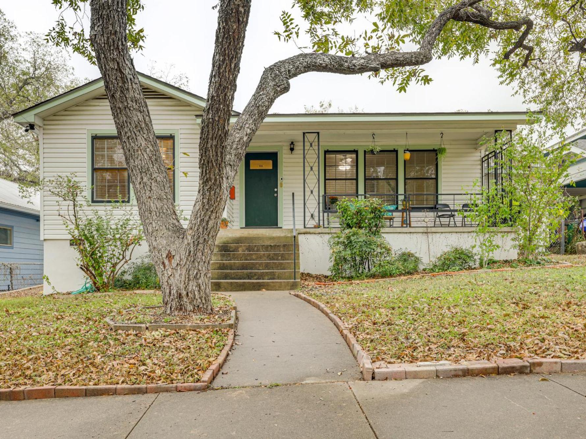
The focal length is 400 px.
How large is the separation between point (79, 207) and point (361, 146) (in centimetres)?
769

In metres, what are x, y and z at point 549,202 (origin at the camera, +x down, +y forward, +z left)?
(-0.38, 8.95, -5.62)

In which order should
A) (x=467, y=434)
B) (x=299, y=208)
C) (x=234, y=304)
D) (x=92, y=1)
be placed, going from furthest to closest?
(x=299, y=208) → (x=234, y=304) → (x=92, y=1) → (x=467, y=434)

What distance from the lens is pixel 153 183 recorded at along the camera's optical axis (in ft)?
16.5

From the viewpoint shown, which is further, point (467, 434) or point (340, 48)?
point (340, 48)

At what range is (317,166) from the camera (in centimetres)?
1189

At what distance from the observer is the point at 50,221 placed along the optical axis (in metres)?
9.85

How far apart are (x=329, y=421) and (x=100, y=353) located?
2525 mm

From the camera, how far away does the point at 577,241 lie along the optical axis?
12.6m

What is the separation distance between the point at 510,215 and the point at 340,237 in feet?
12.7

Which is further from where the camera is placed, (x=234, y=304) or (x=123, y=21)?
(x=234, y=304)

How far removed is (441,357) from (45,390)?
3460 millimetres

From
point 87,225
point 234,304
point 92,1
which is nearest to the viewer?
point 92,1

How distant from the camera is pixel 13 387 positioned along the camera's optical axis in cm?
338

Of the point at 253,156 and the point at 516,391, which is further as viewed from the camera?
the point at 253,156

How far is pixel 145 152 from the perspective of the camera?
501cm

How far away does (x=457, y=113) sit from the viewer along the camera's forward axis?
32.5 ft

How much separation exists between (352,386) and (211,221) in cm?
263

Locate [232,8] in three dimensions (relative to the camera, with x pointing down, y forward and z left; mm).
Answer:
(-2457, 4697, 707)

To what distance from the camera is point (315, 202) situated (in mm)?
11917

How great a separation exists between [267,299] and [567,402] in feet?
15.6

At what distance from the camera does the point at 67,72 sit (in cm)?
2172

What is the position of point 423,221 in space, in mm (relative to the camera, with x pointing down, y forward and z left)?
(64, 11194, -3586)
